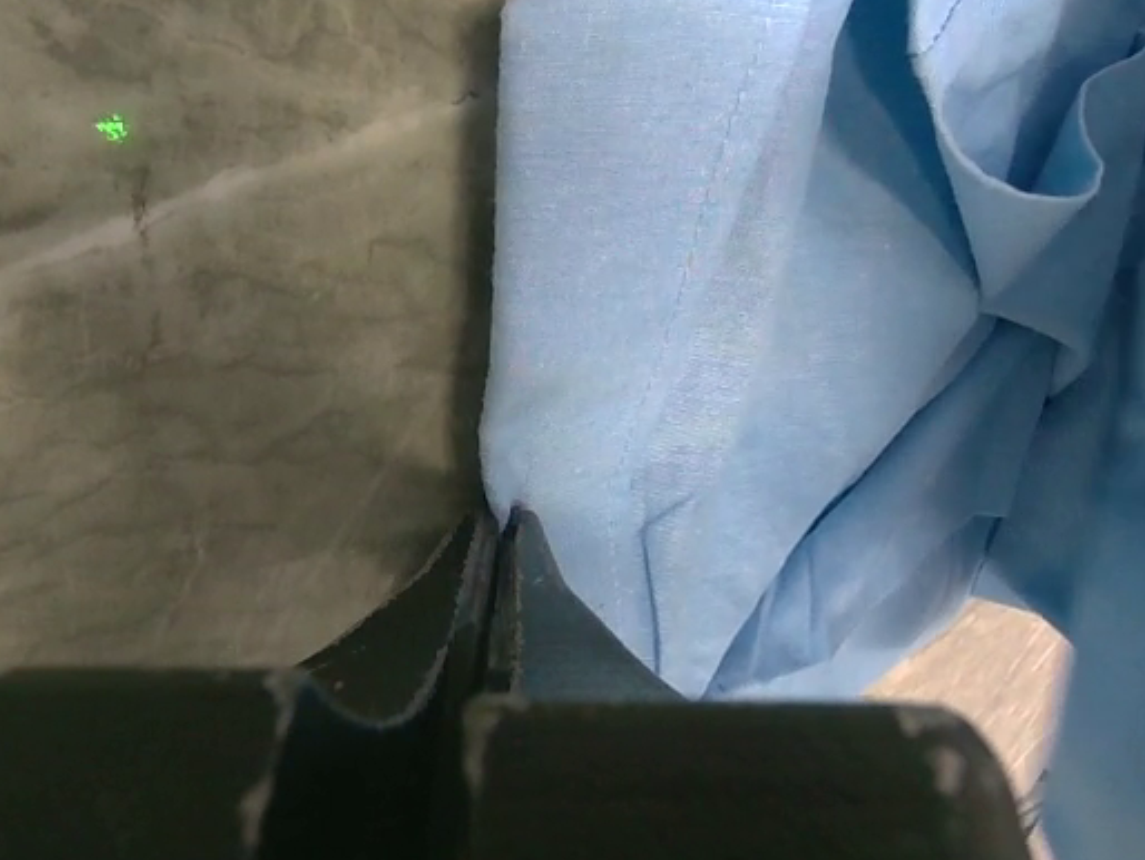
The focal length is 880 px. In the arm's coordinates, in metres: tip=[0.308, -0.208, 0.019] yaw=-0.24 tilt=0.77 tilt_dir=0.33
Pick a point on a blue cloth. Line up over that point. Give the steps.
Blue cloth: pixel (878, 266)
Where the gripper would land: (477, 504)
Gap right in the picture ≈ 0.081 m
Gap up in the picture ≈ 0.033 m
Picture right, in the arm's axes = (cos(yaw), sin(yaw)) = (cos(-0.24), sin(-0.24)) = (0.971, -0.238)
Picture up, in the arm's axes = (-sin(yaw), cos(yaw)) = (0.238, 0.971)
Move = gap right × picture right + gap up × picture up = 0.081 × (0.971, -0.238) + 0.033 × (0.238, 0.971) = (0.087, 0.013) m
New position = tip + move = (0.308, -0.208) + (0.087, 0.013) = (0.395, -0.195) m
Length of the move = √(0.087² + 0.013²) = 0.088 m
Lined up before the move (within 0.02 m)? 0.088 ≥ 0.02, so no
